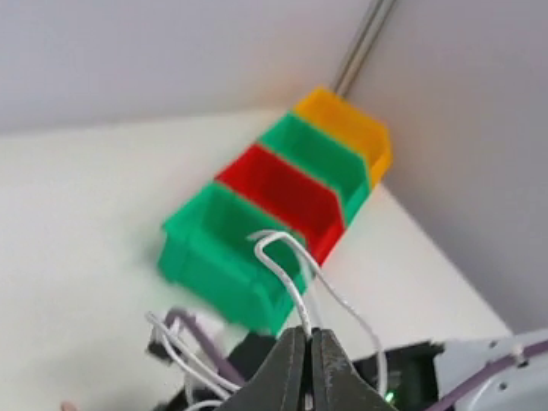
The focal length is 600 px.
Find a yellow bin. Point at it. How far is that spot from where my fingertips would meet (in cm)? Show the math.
Where the fingertips would meet: at (308, 340), depth ≈ 14.9 cm
Yellow bin: at (322, 109), depth ≈ 103.2 cm
Forward = object depth - fingertip depth = 103.2 - 14.9 = 88.3 cm
Right of the fingertips ≈ 1.5 cm
Down from the fingertips ≈ -29.8 cm
Straight-line distance = √(forward² + right² + down²) = √(88.3² + 1.5² + (-29.8)²) = 93.2 cm
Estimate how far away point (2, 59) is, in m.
0.689
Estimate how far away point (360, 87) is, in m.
1.094
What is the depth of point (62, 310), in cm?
64.4
